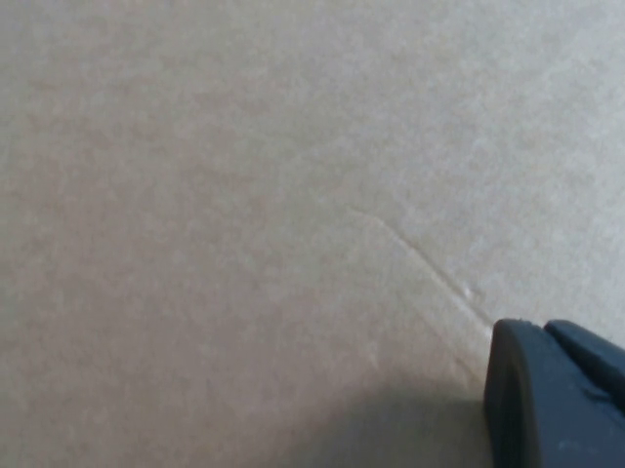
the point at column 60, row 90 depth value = 5.6 inches
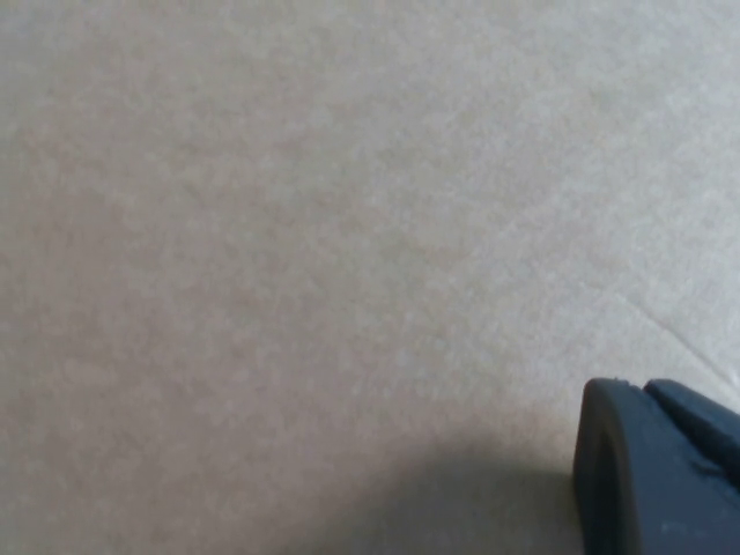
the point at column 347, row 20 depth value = 6.0 inches
